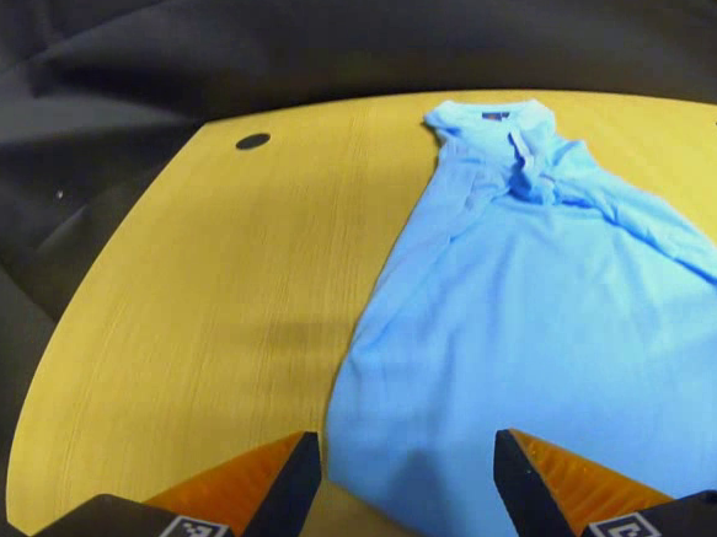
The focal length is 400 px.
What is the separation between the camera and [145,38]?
17.12 inches

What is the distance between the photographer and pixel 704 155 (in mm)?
365

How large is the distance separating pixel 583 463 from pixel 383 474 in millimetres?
111

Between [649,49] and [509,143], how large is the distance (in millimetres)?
410

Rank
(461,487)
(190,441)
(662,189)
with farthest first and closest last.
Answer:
1. (662,189)
2. (190,441)
3. (461,487)

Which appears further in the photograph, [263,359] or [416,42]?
[416,42]

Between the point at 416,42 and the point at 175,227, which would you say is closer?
the point at 175,227

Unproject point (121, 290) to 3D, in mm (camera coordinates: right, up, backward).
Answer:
(-220, -24, -316)

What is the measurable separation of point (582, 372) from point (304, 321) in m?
0.18

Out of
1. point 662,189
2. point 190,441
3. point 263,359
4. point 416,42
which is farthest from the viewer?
point 416,42

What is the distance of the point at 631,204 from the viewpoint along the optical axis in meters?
0.29

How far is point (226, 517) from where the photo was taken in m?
0.08

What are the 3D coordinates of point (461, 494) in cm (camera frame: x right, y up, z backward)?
(4.8, -12.9, -16.2)

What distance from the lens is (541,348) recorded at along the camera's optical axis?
21.8 centimetres

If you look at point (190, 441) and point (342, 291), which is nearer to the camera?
point (190, 441)

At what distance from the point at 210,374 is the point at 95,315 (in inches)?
6.03

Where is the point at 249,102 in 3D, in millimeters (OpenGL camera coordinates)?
(-183, 299, -565)

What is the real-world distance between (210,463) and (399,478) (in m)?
0.11

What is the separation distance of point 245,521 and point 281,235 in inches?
11.29

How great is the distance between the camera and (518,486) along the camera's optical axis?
103 millimetres

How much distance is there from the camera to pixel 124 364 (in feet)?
0.83

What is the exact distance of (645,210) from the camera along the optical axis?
0.920ft

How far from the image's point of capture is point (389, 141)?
0.45 m
